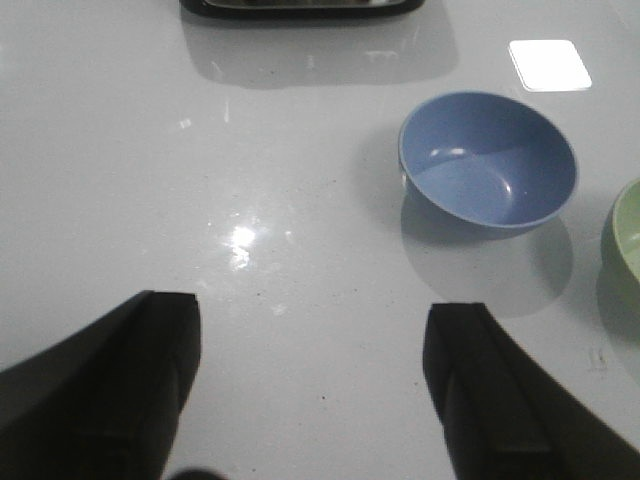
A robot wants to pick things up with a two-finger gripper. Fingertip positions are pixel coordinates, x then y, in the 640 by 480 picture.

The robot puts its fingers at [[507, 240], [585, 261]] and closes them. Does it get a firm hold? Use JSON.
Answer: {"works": false, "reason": "finger_hits_object"}

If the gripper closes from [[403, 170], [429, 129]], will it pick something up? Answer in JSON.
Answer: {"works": false, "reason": "too_narrow"}

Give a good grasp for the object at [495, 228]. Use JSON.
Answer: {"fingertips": [[379, 206], [425, 184]]}

